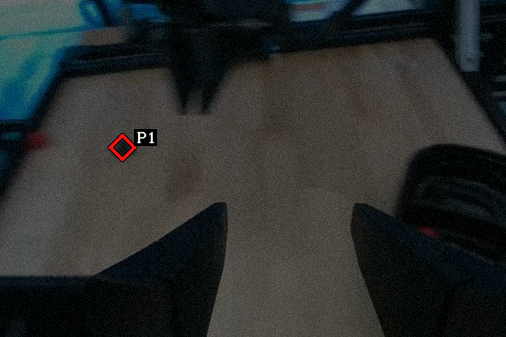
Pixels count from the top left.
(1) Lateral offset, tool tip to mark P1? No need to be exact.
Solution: Left: 0.23 meters.
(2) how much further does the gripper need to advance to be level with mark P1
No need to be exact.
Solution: Roughly 0.37 meters.
